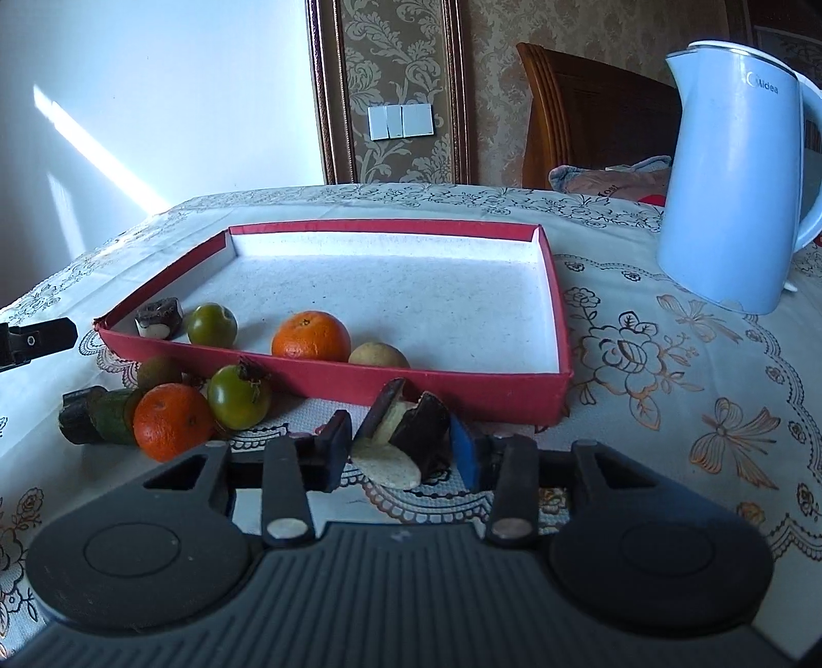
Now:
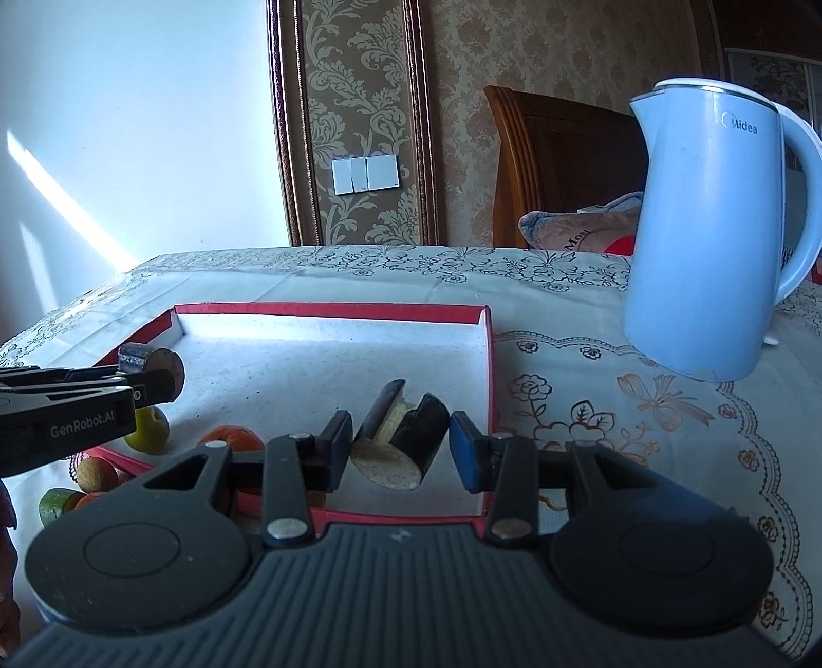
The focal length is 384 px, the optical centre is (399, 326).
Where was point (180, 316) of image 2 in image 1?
[234, 237]
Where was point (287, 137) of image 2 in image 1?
[324, 83]
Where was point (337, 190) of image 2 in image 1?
[372, 136]
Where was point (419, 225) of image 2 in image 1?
[452, 172]
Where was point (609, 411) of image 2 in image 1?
[651, 321]
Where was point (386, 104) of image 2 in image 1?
[421, 55]
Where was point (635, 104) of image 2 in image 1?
[670, 60]
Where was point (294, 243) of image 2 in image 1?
[331, 184]
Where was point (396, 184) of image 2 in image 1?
[430, 132]
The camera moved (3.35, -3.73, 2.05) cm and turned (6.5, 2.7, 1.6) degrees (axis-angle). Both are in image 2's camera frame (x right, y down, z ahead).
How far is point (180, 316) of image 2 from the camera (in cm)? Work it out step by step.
Same point in image 1: (234, 237)
Lens distortion: too large to triangulate
Estimated depth ≈ 35.4 cm
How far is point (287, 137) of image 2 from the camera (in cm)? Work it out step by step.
Same point in image 1: (324, 83)
Lens distortion: too large to triangulate
Estimated depth ≈ 80.6 cm
